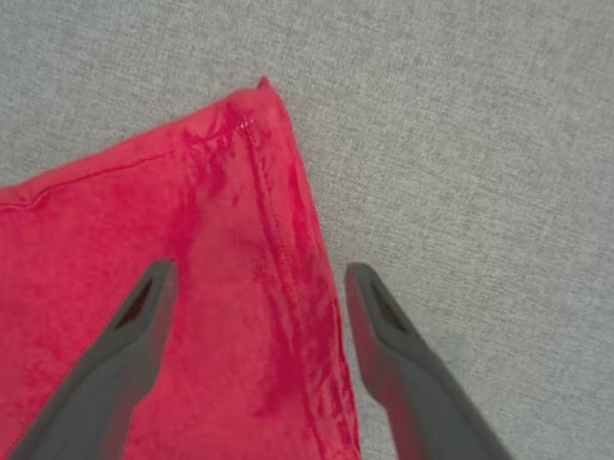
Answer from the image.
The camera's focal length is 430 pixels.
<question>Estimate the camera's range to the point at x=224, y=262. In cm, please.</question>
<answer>16.5 cm</answer>
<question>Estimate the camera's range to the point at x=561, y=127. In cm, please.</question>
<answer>17.7 cm</answer>
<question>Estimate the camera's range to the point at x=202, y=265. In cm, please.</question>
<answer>16.5 cm</answer>
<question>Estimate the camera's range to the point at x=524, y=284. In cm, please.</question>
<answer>18.0 cm</answer>
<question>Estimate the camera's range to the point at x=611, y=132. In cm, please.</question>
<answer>18.0 cm</answer>
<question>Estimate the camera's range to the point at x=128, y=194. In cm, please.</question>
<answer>16.0 cm</answer>
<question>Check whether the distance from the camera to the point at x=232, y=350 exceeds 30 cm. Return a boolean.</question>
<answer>false</answer>
